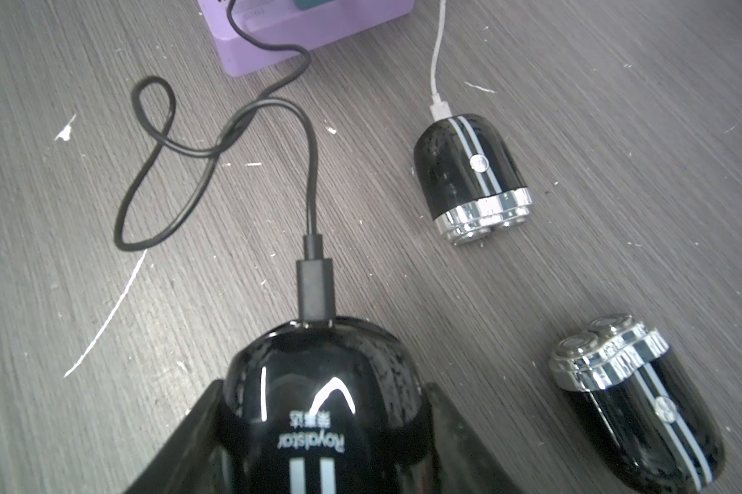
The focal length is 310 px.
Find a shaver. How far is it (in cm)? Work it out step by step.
Pixel: (642, 411)
Edges: (591, 440), (689, 379)
Apparent size = sqrt((689 - 591)^2 + (440 - 379)^2) = 115 px
Real size: about 5.5 cm
Depth = focal length * real size / apparent size = 310 * 5.5 / 115 = 14.8 cm
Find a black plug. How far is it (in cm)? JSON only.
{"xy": [310, 264], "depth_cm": 8.9}
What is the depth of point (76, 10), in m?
0.24
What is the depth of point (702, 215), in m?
0.20
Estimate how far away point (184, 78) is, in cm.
22.1
